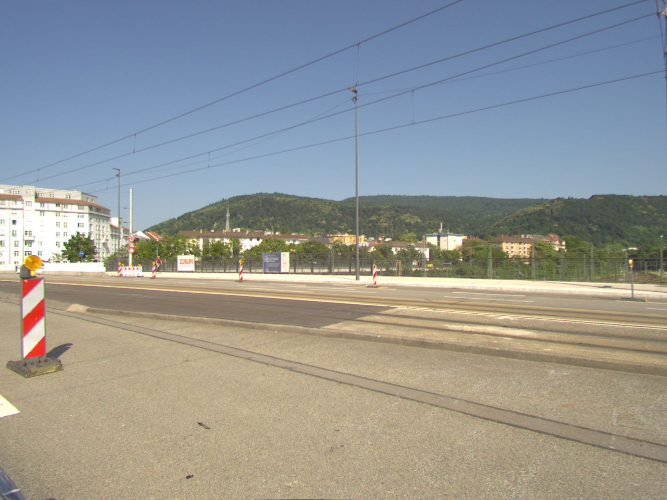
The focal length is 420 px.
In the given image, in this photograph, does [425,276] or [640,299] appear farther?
[425,276]

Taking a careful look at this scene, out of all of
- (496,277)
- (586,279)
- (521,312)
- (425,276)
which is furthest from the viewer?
(425,276)

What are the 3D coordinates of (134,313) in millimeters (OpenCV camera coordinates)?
(-4673, 1437, 9476)

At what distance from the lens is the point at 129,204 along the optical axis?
151ft

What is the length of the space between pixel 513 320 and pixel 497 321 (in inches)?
14.7

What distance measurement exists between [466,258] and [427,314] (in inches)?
770

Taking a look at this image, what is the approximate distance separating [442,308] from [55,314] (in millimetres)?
9661

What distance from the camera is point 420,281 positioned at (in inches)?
1047

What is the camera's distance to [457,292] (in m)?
19.4

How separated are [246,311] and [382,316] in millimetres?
3095

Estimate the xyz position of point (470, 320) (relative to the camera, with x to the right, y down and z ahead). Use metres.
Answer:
(2.59, 1.30, 8.12)

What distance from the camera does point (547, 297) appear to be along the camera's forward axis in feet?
55.1

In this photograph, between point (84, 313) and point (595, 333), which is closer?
point (595, 333)

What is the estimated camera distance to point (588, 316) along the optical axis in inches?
355

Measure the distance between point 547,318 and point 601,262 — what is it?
59.1 ft

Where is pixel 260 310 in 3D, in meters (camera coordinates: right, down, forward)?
(-1.75, 1.40, 9.80)

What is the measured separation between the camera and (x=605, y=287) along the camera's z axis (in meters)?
20.2

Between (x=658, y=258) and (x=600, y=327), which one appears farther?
(x=658, y=258)

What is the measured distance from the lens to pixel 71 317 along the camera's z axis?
32.0 feet

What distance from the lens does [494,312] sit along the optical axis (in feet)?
30.6

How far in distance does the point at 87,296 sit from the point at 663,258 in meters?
25.9

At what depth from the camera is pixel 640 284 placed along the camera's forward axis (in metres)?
21.3

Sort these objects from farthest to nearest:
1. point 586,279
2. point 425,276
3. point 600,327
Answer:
point 425,276
point 586,279
point 600,327
